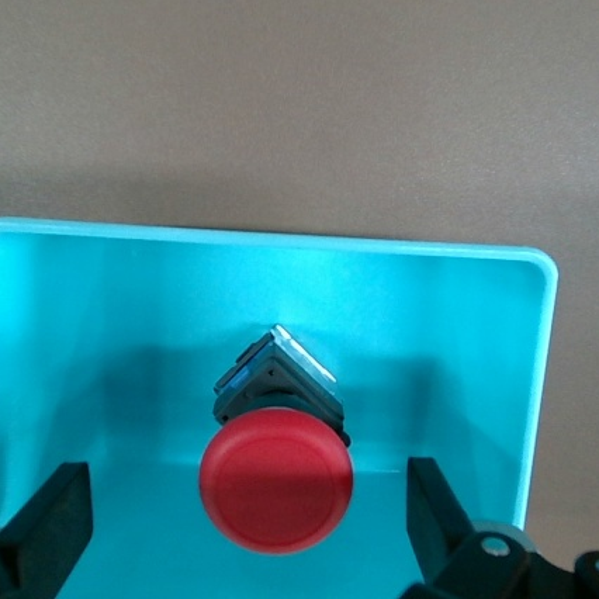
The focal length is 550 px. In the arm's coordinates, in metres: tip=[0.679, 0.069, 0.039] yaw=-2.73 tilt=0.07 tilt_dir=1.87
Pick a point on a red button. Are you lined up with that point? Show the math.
Red button: pixel (276, 471)
Going straight down, the gripper lands at: (251, 473)
Gap right in the image ~ 0.009 m
Gap up in the image ~ 0.017 m
Image right, in the arm's axes = (cos(yaw), sin(yaw)) = (cos(-2.73), sin(-2.73)) = (-0.916, -0.400)
Image up, in the arm's axes = (-sin(yaw), cos(yaw)) = (0.400, -0.916)
Move = gap right * image right + gap up * image up = 0.009 * (-0.916, -0.400) + 0.017 * (0.400, -0.916) = (-0.001, -0.019) m
New position = tip + move = (0.679, 0.069) + (-0.001, -0.019) = (0.678, 0.050) m
Distance to move = sqrt((-0.001)**2 + (-0.019)**2) = 0.019 m
Lined up (within 0.02 m)? 0.019 < 0.02, so yes
